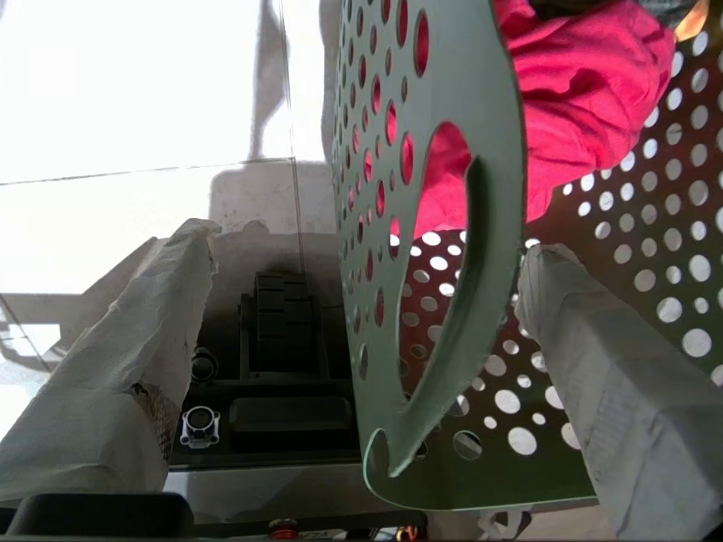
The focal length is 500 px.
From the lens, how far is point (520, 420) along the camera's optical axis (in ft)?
1.056

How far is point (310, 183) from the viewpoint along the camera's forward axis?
52.9 cm

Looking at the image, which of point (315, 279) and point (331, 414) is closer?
point (331, 414)

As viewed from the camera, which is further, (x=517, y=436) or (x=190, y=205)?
(x=190, y=205)

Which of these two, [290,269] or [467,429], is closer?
[467,429]

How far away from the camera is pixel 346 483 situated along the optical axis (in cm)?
38.1

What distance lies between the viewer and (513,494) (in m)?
0.287

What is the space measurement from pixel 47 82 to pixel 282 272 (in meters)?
0.288

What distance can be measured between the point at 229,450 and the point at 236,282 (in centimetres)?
25.7

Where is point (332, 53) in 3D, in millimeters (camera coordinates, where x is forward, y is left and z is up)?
(454, 27, 196)

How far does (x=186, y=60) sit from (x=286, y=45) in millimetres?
87

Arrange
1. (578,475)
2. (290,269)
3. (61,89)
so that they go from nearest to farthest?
(578,475) → (61,89) → (290,269)

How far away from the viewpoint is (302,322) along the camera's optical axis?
0.477 metres

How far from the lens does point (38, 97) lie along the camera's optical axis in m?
0.409

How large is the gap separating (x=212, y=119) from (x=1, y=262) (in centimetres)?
27.9

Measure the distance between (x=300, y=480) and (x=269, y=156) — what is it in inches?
11.96

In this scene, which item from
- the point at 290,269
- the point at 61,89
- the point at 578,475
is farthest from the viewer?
the point at 290,269

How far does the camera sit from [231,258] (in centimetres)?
55.8

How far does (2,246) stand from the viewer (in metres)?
0.489

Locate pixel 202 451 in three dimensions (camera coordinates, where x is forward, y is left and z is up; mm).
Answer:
(349, 115, -129)

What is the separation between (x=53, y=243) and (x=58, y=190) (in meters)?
0.068

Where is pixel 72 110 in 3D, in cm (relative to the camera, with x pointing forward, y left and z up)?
(42.3, 25.4, 14.1)

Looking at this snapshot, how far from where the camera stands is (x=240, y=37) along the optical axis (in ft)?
1.389
